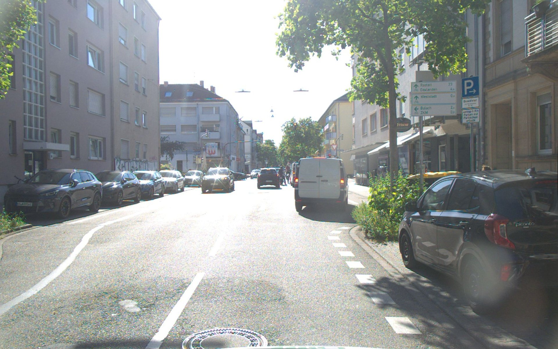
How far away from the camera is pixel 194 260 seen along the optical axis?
8108 mm

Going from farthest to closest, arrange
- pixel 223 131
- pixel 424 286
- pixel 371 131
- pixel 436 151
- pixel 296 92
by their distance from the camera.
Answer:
pixel 223 131 → pixel 296 92 → pixel 371 131 → pixel 436 151 → pixel 424 286

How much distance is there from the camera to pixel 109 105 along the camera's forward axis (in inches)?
1265

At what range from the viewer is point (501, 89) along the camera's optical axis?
1581 centimetres

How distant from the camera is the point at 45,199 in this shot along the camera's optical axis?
1534 cm

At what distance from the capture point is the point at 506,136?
16.6m

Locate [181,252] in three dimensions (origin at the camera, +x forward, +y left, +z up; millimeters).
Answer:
(8866, 1928, -1446)

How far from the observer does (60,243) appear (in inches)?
425

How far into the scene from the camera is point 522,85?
14.6m

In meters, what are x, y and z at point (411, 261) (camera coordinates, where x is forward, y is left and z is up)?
(7.50, -2.04, -1.36)

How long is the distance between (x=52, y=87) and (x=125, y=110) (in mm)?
11607

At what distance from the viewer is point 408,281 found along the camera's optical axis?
22.4 ft

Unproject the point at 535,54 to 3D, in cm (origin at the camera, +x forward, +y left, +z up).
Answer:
(1187, -638, 282)

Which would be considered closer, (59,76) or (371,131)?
(59,76)

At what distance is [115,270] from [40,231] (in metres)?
7.24

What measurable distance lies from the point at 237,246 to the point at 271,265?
1949 mm

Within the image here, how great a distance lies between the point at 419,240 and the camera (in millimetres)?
6954

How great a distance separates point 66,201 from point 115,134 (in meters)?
18.5

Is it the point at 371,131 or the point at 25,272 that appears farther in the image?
the point at 371,131

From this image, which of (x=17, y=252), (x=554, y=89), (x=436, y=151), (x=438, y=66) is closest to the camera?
(x=17, y=252)

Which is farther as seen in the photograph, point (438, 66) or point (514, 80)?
point (514, 80)

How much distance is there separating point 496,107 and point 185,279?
13.8m

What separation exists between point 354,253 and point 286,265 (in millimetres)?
1691
